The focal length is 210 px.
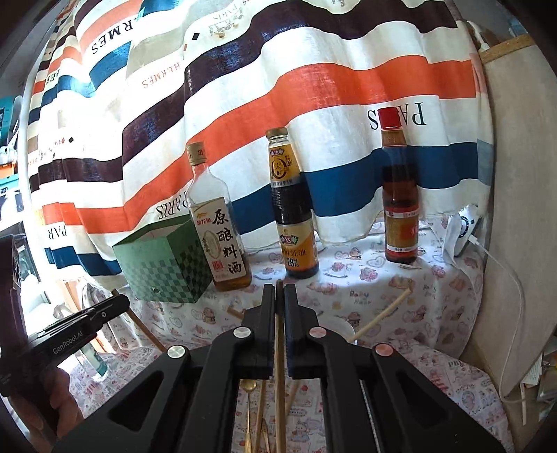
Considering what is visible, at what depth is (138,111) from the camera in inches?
11.19

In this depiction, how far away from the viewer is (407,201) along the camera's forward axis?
28.8 centimetres

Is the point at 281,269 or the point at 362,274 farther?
the point at 281,269

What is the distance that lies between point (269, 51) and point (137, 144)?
0.937 ft

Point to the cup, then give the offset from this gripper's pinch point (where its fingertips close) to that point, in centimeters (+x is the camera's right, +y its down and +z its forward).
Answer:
(346, 329), offset (9.8, 10.3, 15.2)

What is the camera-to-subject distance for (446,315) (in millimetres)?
296

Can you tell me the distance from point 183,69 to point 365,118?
353 millimetres

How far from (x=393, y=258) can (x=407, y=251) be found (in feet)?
0.098

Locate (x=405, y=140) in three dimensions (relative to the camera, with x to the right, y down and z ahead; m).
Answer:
(0.196, -0.145, 0.265)

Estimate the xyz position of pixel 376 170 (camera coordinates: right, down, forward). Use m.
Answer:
(0.155, -0.101, 0.303)

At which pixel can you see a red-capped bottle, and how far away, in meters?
[399, 202], 0.294 meters

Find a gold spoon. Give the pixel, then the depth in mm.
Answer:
(249,385), 302 mm

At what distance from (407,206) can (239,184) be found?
27.8 cm

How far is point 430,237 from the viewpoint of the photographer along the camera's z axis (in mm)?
356

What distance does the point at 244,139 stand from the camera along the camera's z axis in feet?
1.045

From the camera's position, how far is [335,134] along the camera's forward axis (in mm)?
241

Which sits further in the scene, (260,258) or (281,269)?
(260,258)

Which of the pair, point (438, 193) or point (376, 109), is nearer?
point (438, 193)

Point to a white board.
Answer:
(515,244)

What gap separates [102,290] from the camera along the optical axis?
450mm

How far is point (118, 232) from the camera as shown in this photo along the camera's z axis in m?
0.417
